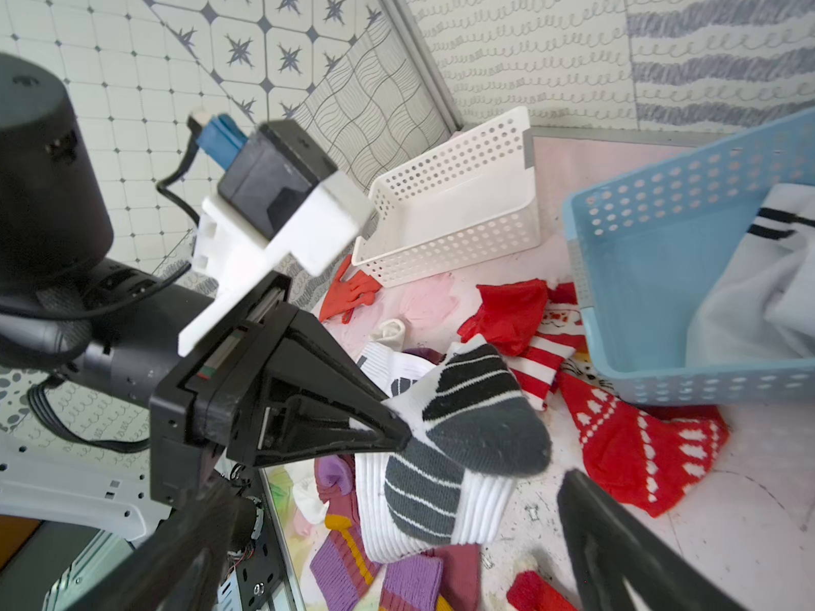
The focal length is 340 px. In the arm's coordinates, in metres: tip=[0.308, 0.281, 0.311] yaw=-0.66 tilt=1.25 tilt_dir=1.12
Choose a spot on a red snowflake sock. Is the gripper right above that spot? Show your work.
Red snowflake sock: at (649, 456)
Going straight down, the gripper lands at: (580, 585)
Gap right in the image: about 0.082 m
Gap up in the image: about 0.074 m
Image right, in the arm's axes = (cos(yaw), sin(yaw)) = (cos(-0.66), sin(-0.66)) = (0.790, -0.613)
Image up, in the arm's axes = (-sin(yaw), cos(yaw)) = (0.613, 0.790)
Move = gap right * image right + gap up * image up = 0.082 * (0.790, -0.613) + 0.074 * (0.613, 0.790) = (0.110, 0.008) m
New position = tip + move = (0.308, 0.281) + (0.110, 0.008) = (0.418, 0.289) m
Length of the move = sqrt(0.110^2 + 0.008^2) = 0.110 m
Lined up (within 0.02 m)? 0.110 >= 0.02, so no
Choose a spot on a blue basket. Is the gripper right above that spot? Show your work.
Blue basket: at (656, 227)
Going straight down, the gripper lands at: (580, 585)
Gap right in the image: about 0.181 m
Gap up in the image: about 0.290 m
Image right, in the arm's axes = (cos(yaw), sin(yaw)) = (cos(-0.66), sin(-0.66)) = (0.790, -0.613)
Image up, in the arm's axes = (-sin(yaw), cos(yaw)) = (0.613, 0.790)
Move = gap right * image right + gap up * image up = 0.181 * (0.790, -0.613) + 0.290 * (0.613, 0.790) = (0.321, 0.118) m
New position = tip + move = (0.308, 0.281) + (0.321, 0.118) = (0.629, 0.399) m
Length of the move = sqrt(0.321^2 + 0.118^2) = 0.342 m
Lined up (within 0.02 m)? 0.342 >= 0.02, so no
